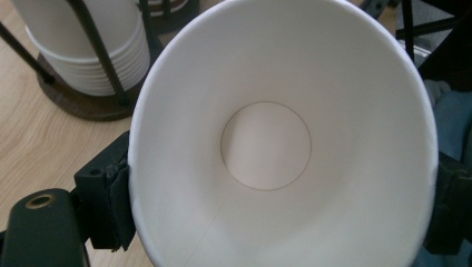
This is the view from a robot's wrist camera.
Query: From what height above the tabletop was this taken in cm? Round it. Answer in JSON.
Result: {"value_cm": 20}
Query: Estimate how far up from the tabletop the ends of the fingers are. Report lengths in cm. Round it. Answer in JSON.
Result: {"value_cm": 10}
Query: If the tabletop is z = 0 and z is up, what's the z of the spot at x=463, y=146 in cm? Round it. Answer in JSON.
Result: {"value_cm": 4}
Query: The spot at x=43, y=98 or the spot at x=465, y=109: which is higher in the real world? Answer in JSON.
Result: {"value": "spot at x=465, y=109"}
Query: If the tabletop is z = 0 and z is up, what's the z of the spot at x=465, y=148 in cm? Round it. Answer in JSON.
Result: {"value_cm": 4}
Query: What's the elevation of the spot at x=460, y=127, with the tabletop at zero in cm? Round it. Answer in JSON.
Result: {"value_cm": 3}
